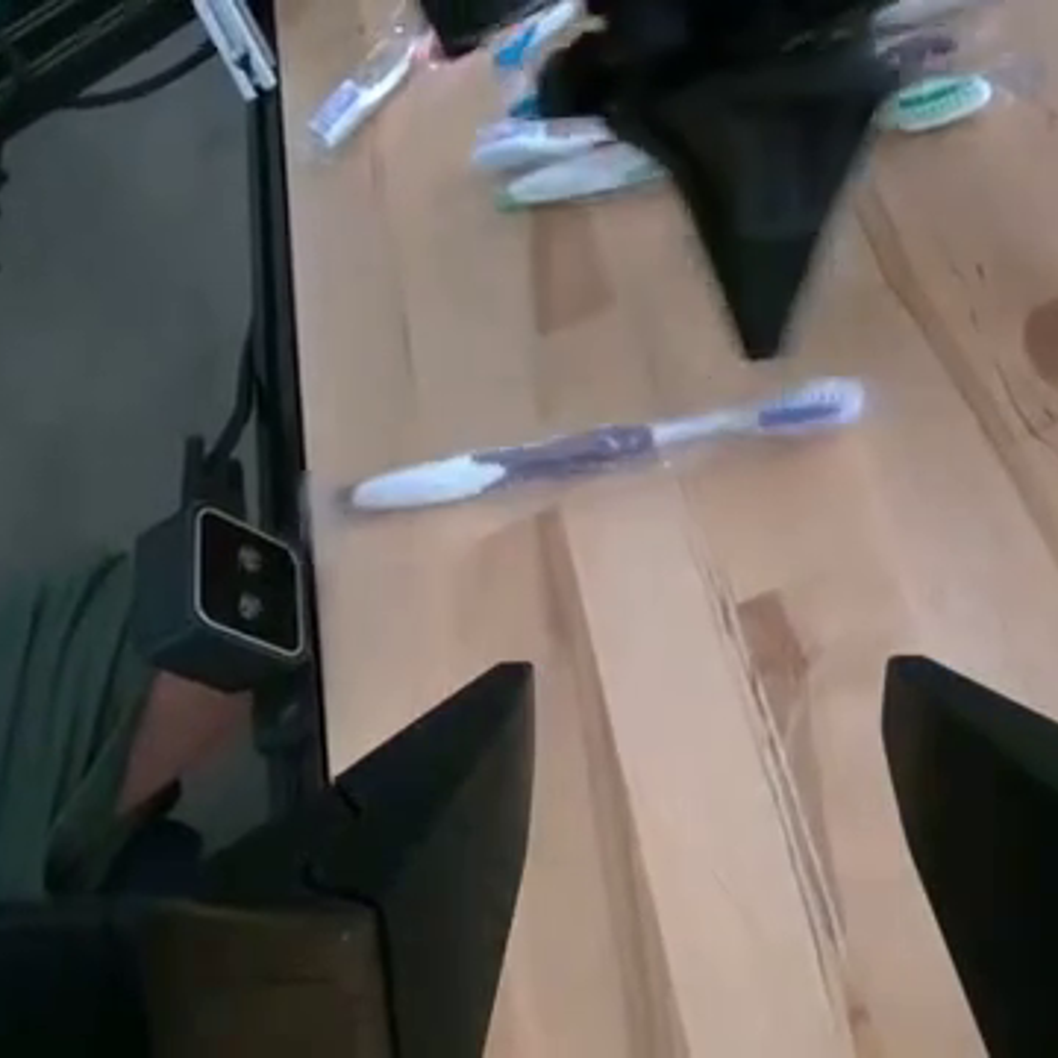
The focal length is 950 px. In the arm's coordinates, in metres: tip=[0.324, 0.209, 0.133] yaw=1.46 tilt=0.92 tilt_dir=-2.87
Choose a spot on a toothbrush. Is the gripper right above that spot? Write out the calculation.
Toothbrush: pixel (824, 407)
Going straight down, the gripper lands at: (941, 853)
Offset right in the picture: about -0.015 m
Offset up in the picture: about 0.128 m
Picture right, in the arm's axes = (cos(yaw), sin(yaw)) = (cos(1.46), sin(1.46)) = (0.111, 0.994)
Picture up, in the arm's axes = (-sin(yaw), cos(yaw)) = (-0.994, 0.111)
Move = offset right * picture right + offset up * picture up = -0.015 * (0.111, 0.994) + 0.128 * (-0.994, 0.111) = (-0.129, -0.001) m
Goal = tip + move = (0.324, 0.209) + (-0.129, -0.001) = (0.195, 0.208) m
Distance to move = sqrt((-0.129)^2 + (-0.001)^2) = 0.129 m
Lined up (within 0.02 m)? 0.129 >= 0.02, so no
